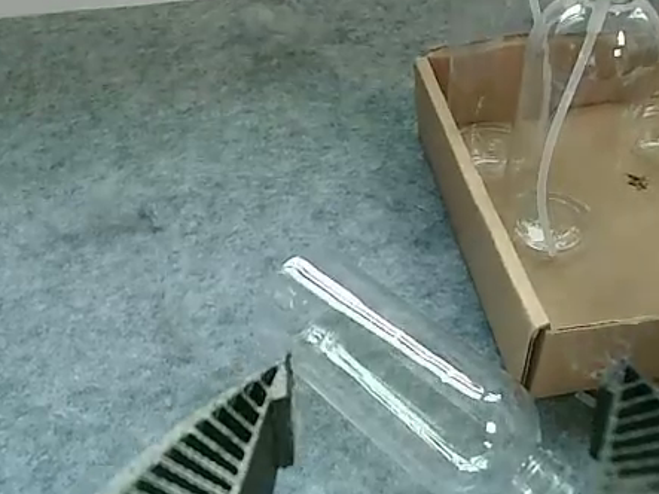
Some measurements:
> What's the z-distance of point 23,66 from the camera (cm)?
39.6cm
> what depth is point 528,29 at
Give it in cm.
25.5cm
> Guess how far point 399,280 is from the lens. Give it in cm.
26.4cm
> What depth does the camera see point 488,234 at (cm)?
22.2cm
